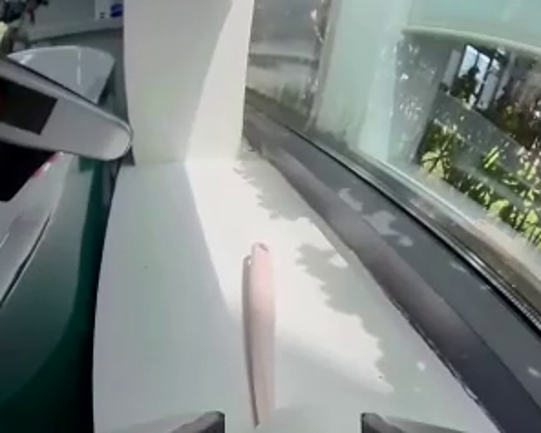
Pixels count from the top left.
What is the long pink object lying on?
A white ledge
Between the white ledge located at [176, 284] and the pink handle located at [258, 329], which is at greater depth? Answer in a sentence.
The white ledge is deeper.
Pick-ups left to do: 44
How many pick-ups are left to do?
There are 44 pick-ups left to do.
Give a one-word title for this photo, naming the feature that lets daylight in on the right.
Window
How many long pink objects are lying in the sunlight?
Just one
